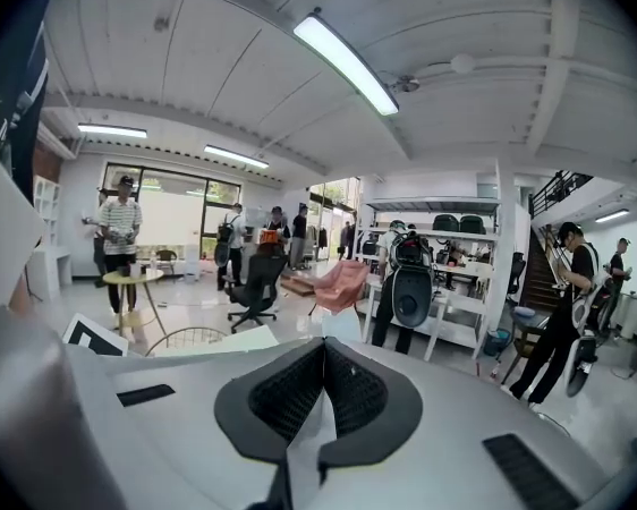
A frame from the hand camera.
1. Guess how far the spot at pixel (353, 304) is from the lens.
Roughly 239 cm.
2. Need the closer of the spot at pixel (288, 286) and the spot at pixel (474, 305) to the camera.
The spot at pixel (474, 305) is closest.
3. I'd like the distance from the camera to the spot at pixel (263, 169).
Estimated at 395 cm.
